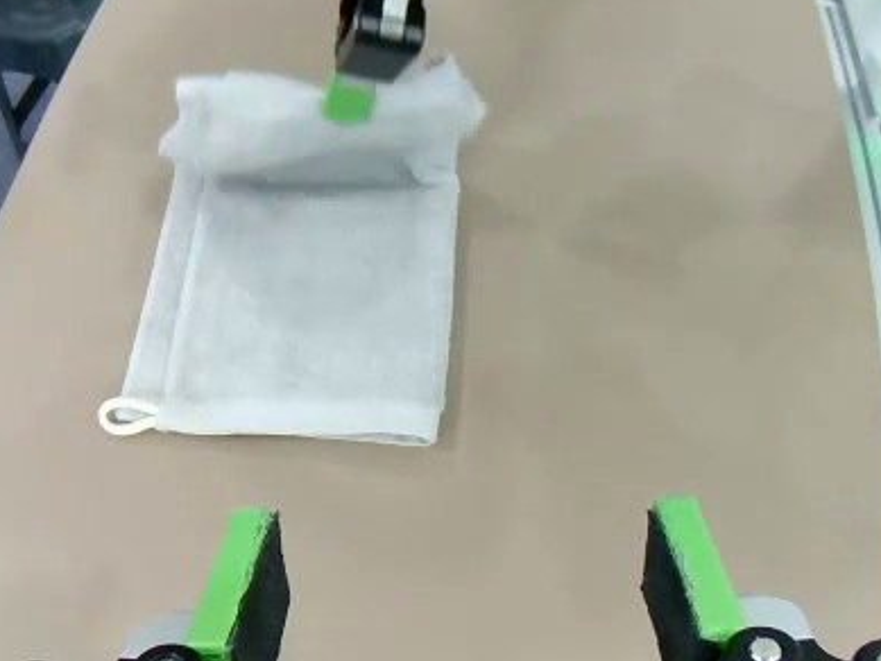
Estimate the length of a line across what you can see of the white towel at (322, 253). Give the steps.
Real span ~ 19.0 cm
Opposite edges: (161, 231), (453, 271)
Span in the image = sqrt((453 - 161)**2 + (271 - 231)**2) = 295 px
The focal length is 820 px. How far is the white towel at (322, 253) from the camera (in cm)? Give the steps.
Distance = focal length * real span / span in the image = 820 * 19.0 / 295 = 52.8 cm
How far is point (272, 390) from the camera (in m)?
0.460
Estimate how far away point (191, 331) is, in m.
0.473
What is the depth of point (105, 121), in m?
0.546
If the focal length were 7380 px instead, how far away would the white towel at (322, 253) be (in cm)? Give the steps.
Distance = focal length * real span / span in the image = 7380 * 19.0 / 295 = 475.3 cm
